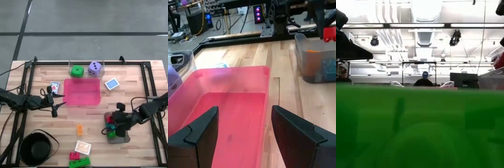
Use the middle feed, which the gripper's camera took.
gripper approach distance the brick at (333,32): 22cm
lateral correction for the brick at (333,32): Right
